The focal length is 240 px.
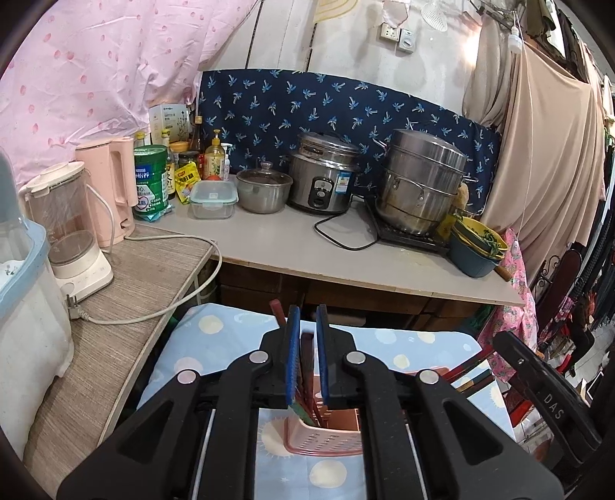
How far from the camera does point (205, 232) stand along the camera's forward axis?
59.5 centimetres

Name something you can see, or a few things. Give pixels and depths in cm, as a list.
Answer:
- rice cooker [323,177]: 72.8 cm
- pink perforated utensil holder [327,439]: 18.4 cm
- pink kettle [110,185]: 35.8 cm
- grey counter [308,246]: 63.0 cm
- small lidded pot [263,189]: 69.8 cm
- blue dotted cloth [215,346]: 36.1 cm

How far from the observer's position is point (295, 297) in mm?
729

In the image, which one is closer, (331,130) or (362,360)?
(362,360)

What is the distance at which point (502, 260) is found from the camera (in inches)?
31.39

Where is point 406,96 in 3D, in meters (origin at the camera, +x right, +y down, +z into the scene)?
(0.416, -0.643, 0.782)

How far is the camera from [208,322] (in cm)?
40.5

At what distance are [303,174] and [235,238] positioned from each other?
317 mm

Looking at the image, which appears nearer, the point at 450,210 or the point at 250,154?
the point at 450,210

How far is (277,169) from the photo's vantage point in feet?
3.395

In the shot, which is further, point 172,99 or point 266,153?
point 266,153

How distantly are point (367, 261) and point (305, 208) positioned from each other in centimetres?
29.8

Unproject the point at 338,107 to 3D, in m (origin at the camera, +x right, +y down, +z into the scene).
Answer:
(0.125, -0.582, 0.839)

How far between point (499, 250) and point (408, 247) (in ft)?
1.077

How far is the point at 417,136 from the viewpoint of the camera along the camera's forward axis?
0.591 metres

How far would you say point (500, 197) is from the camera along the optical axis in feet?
2.696

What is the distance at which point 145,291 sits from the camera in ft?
1.125

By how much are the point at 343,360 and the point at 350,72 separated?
1151 millimetres
